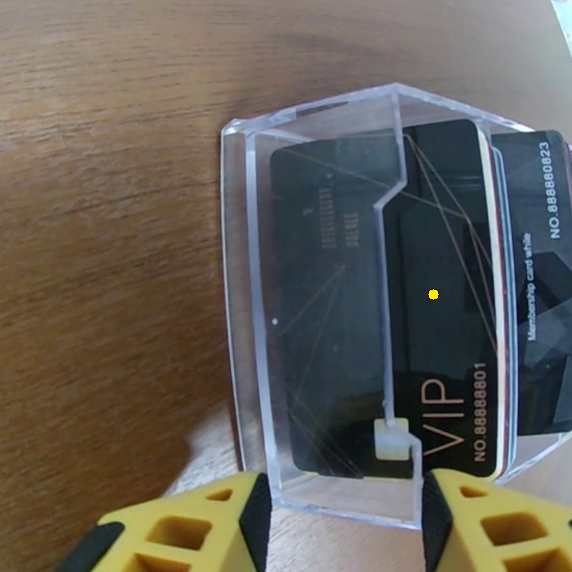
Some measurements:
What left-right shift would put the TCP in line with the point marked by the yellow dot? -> Right 0.015m.
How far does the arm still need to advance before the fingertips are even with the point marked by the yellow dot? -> 0.022m.
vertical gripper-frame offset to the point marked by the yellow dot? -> Up 0.036m.
